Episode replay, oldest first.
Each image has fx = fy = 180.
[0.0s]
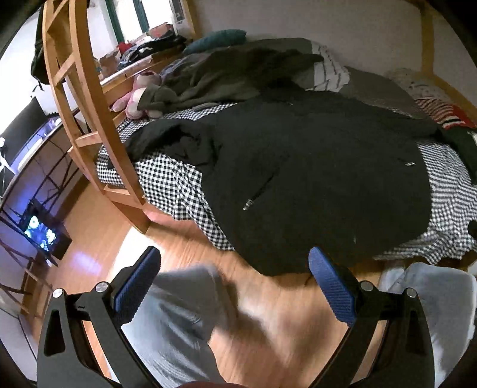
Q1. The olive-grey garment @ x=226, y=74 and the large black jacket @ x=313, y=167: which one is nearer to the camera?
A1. the large black jacket

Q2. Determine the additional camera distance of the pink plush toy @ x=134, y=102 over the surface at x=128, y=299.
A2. about 0.572 metres

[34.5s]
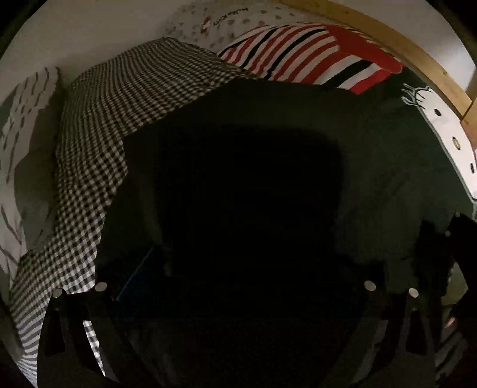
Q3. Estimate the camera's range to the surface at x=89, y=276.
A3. about 0.174 metres

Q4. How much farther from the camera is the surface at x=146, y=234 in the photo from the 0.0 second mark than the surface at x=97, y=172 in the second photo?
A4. 0.706 metres

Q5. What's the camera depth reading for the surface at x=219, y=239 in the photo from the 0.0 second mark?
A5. about 0.490 metres

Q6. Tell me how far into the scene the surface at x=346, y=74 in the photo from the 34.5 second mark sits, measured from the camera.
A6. about 0.252 metres

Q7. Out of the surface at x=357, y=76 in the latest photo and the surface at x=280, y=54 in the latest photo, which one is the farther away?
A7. the surface at x=280, y=54 in the latest photo

